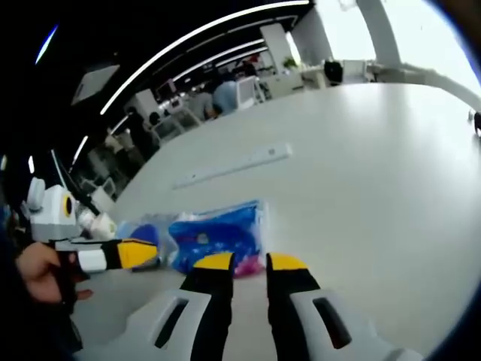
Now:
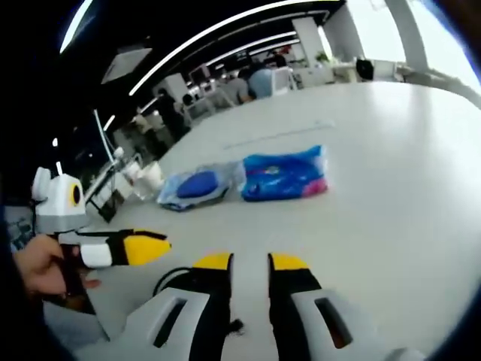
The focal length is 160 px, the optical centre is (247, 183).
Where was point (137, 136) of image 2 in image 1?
[110, 157]
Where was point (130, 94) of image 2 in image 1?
[101, 113]
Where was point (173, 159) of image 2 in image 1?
[130, 197]
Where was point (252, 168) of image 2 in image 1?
[181, 236]
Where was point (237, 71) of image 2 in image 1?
[203, 84]
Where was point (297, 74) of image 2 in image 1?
[265, 82]
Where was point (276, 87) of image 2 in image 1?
[241, 100]
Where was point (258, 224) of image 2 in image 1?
hidden
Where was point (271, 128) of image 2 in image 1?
[220, 160]
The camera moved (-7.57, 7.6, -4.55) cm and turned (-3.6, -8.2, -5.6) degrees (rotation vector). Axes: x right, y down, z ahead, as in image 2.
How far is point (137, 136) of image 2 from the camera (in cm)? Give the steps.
In image 1: (110, 157)
Lens distortion: too large to triangulate
Depth: about 368.4 cm
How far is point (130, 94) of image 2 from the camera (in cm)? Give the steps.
In image 1: (101, 113)
Lens distortion: too large to triangulate
Depth: about 341.7 cm
